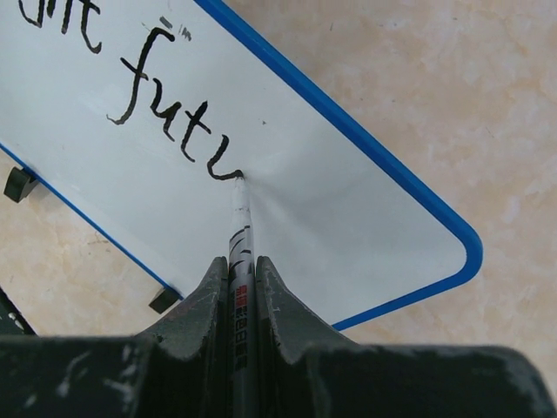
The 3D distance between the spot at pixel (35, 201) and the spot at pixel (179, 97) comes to 8.3 inches.
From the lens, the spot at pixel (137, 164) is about 8.5 inches away.
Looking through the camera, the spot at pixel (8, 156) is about 11.8 inches away.
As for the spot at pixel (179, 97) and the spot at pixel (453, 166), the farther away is the spot at pixel (453, 166).
